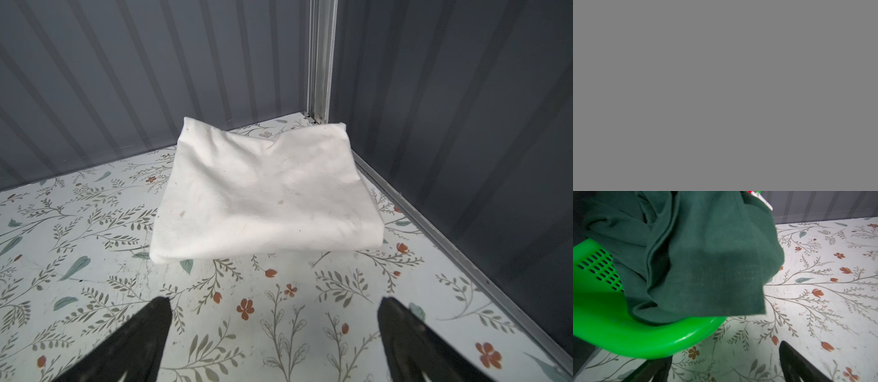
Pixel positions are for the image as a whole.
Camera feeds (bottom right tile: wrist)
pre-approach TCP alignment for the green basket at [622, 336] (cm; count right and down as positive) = -6.2, -3.3
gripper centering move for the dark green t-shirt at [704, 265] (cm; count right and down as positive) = -1.1, -7.0
